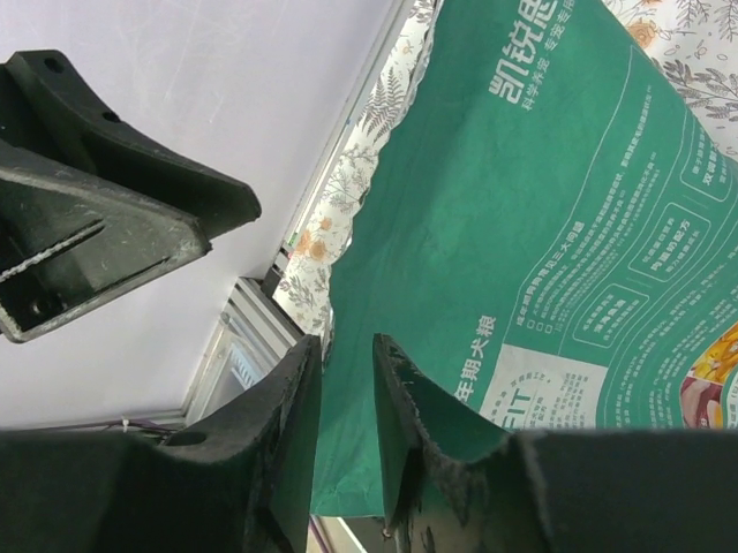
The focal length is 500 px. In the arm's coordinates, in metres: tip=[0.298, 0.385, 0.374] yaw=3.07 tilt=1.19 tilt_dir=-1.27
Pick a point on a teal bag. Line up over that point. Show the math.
Teal bag: pixel (566, 262)
Going straight down, the gripper lands at: (456, 348)
Gap right in the picture ≈ 0.033 m
Gap up in the picture ≈ 0.034 m
Picture right, in the arm's axes = (cos(yaw), sin(yaw)) = (cos(3.07), sin(3.07)) = (-0.997, 0.072)
Picture up, in the arm's axes = (-sin(yaw), cos(yaw)) = (-0.072, -0.997)
Move = gap right × picture right + gap up × picture up = 0.033 × (-0.997, 0.072) + 0.034 × (-0.072, -0.997) = (-0.035, -0.032) m
Goal = tip + move = (0.298, 0.385) + (-0.035, -0.032) = (0.263, 0.353) m
Distance to move = √((-0.035)² + (-0.032)²) = 0.047 m
Lined up to begin with (within 0.02 m)? 0.047 ≥ 0.02, so no
